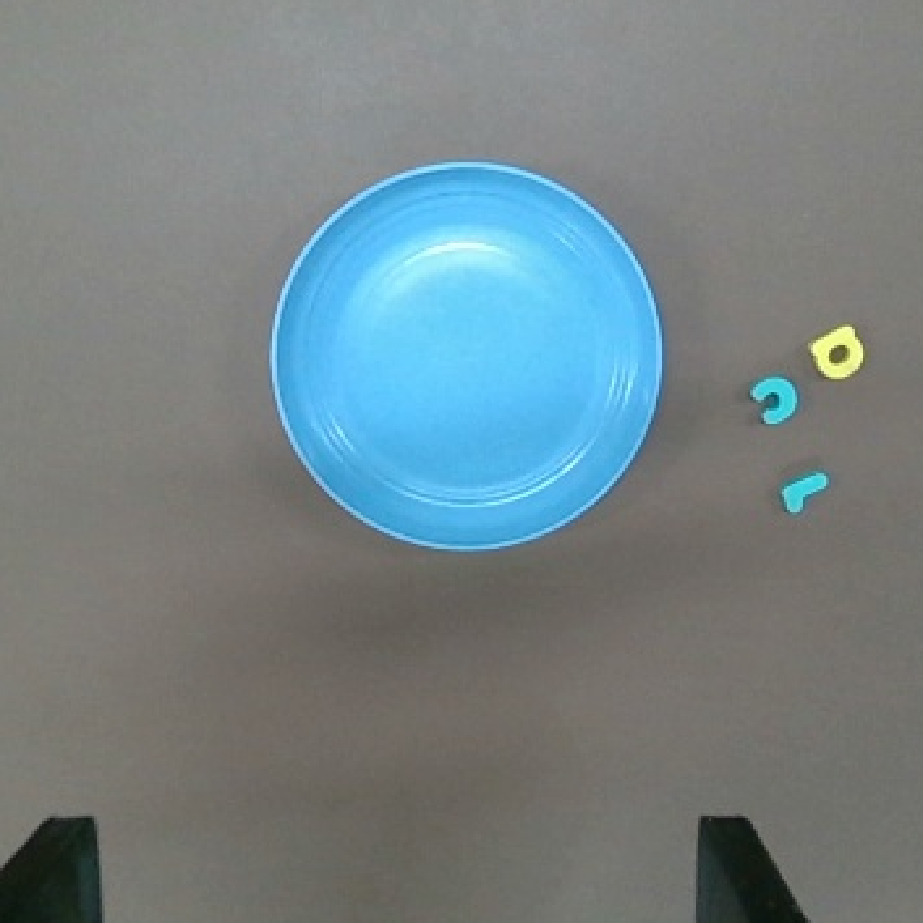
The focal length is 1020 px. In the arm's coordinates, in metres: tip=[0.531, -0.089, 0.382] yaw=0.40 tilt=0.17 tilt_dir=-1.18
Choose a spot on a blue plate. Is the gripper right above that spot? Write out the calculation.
Blue plate: at (469, 356)
Going straight down, the gripper lands at: (447, 386)
Error right in the picture ≈ 0.012 m
Error up in the picture ≈ 0.016 m
Picture right, in the arm's axes = (cos(yaw), sin(yaw)) = (cos(0.40), sin(0.40)) = (0.921, 0.389)
Picture up, in the arm's axes = (-sin(yaw), cos(yaw)) = (-0.389, 0.921)
Move = error right × picture right + error up × picture up = 0.012 × (0.921, 0.389) + 0.016 × (-0.389, 0.921) = (0.005, 0.019) m
Target = tip + move = (0.531, -0.089) + (0.005, 0.019) = (0.536, -0.070) m
Length of the move = √(0.005² + 0.019²) = 0.01965 m
Lined up (within 0.02 m)? 0.01965 < 0.02, so yes
